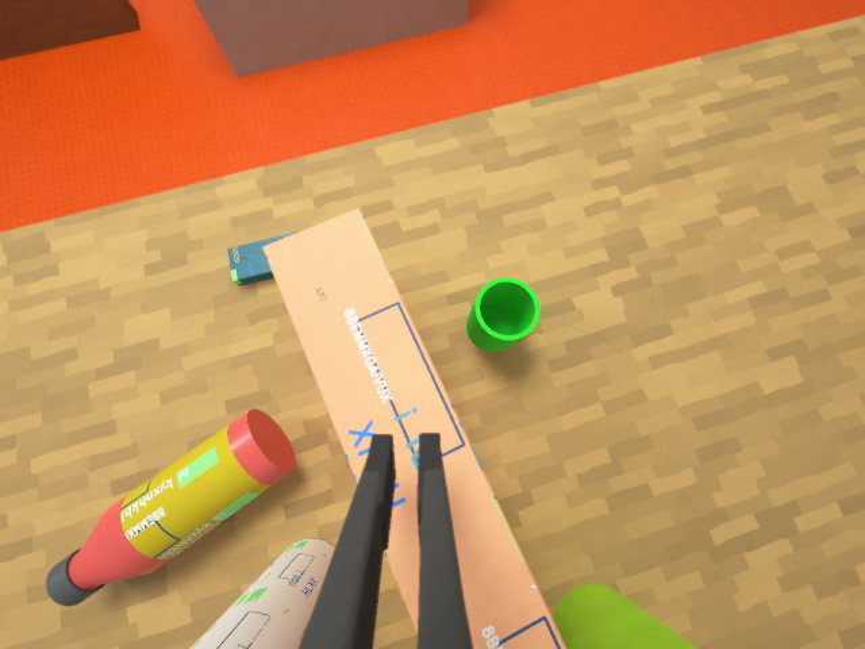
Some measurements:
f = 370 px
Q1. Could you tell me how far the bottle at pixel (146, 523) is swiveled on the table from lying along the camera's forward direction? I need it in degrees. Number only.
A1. 50

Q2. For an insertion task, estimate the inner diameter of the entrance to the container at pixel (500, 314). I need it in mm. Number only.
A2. 37

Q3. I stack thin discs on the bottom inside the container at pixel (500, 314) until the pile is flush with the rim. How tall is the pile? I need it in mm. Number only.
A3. 56

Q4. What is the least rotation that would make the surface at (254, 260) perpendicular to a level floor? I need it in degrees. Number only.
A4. 90

